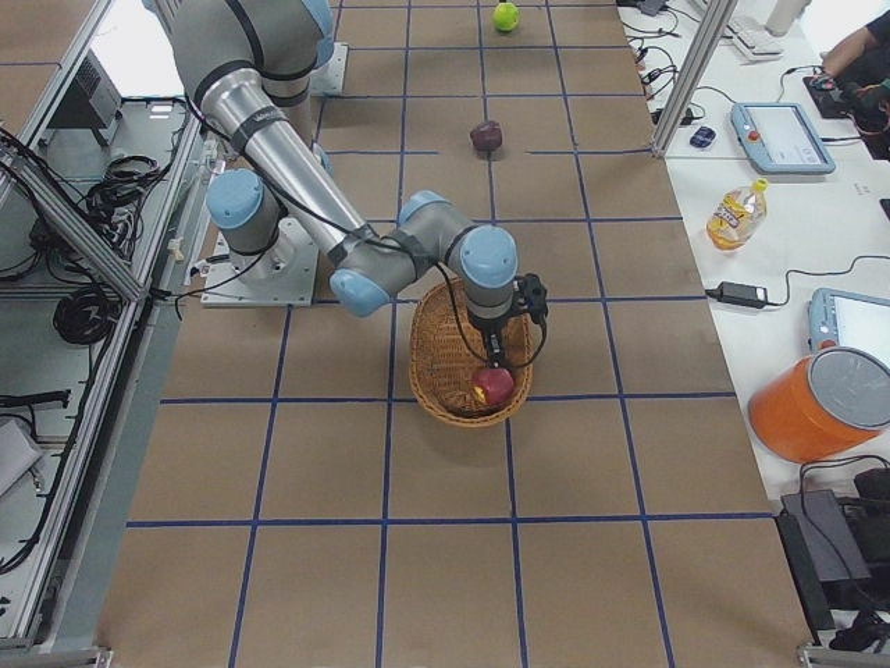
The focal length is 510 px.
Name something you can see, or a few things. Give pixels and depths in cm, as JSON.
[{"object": "black power adapter", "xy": [751, 295], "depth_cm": 125.5}, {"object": "aluminium frame post", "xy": [683, 102], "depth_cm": 125.5}, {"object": "orange round container", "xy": [826, 404], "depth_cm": 91.6}, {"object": "dark blue checkered pouch", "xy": [702, 137], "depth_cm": 152.6}, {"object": "orange drink bottle", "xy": [740, 212], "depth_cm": 125.1}]
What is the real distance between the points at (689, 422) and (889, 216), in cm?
95.2
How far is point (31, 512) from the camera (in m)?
1.583
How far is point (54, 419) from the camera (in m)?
1.725
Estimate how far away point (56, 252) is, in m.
2.024
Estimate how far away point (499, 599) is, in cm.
88.2
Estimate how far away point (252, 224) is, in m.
1.045
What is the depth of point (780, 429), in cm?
101.5
